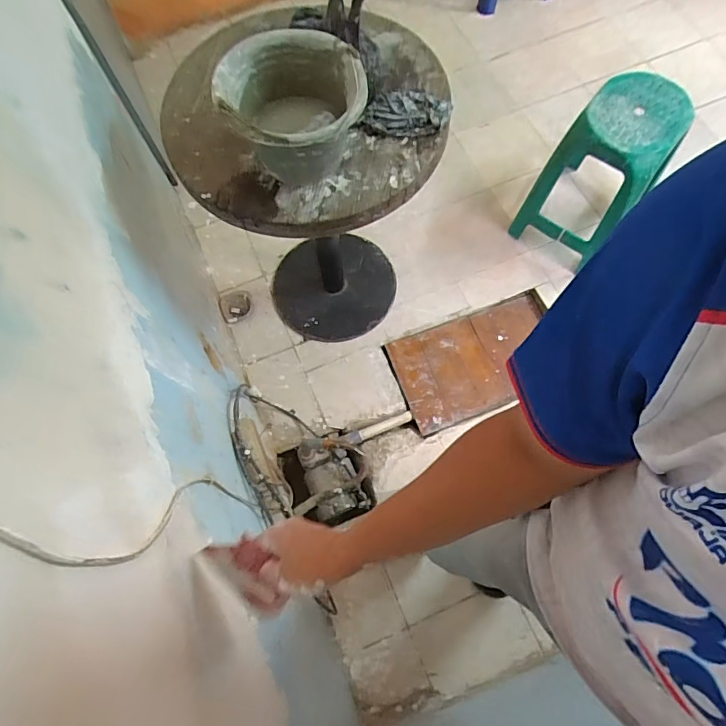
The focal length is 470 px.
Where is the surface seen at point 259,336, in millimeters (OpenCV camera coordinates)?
(-349, -91, 1597)

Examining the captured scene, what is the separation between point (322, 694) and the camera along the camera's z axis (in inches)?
46.57

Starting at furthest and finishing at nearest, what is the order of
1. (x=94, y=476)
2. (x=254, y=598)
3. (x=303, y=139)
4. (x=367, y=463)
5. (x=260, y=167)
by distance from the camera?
(x=367, y=463) > (x=260, y=167) > (x=303, y=139) > (x=254, y=598) > (x=94, y=476)

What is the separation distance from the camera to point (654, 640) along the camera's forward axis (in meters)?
0.28

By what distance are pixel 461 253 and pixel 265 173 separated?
94.8 cm

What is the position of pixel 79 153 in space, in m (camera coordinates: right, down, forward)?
(-0.493, -0.365, 0.825)

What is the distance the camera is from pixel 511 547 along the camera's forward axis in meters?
0.58

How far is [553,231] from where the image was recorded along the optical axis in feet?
5.08

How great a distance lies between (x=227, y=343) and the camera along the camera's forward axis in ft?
5.00

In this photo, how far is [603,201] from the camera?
66.29 inches

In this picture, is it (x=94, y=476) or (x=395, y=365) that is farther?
(x=395, y=365)

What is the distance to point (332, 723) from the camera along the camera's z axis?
1.15 metres

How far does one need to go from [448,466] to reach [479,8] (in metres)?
2.26

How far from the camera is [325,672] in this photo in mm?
1217

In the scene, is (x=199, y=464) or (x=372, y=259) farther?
(x=372, y=259)

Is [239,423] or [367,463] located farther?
[367,463]

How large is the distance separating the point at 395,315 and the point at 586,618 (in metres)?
1.27

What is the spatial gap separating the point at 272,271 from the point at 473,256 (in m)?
0.72

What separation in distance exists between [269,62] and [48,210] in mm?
506

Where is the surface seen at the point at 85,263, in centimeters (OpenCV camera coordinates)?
(-37.0, -13.2, 63.3)

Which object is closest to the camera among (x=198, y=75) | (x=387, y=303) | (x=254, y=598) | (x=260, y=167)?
(x=254, y=598)

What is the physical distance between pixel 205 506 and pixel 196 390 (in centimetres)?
26.3

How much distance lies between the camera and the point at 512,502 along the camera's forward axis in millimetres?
444
